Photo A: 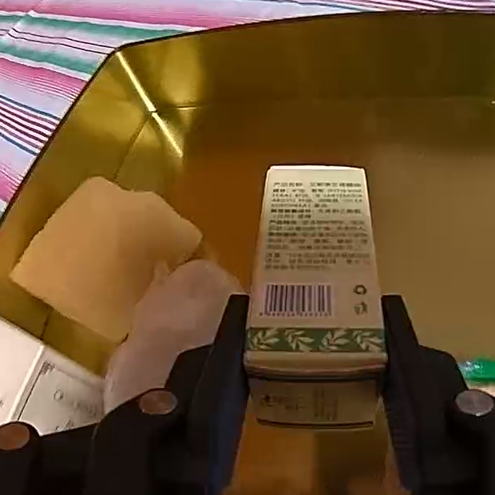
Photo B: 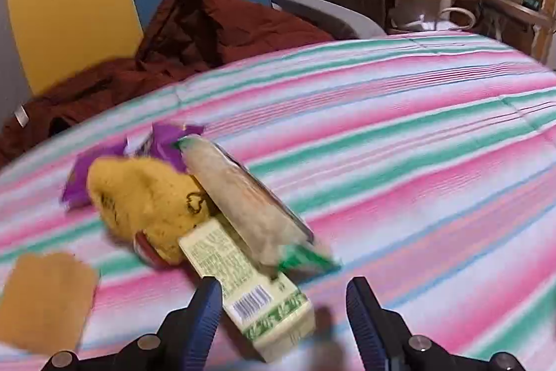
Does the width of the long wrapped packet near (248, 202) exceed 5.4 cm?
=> no
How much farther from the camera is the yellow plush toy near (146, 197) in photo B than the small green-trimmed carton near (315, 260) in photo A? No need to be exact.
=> 3 cm
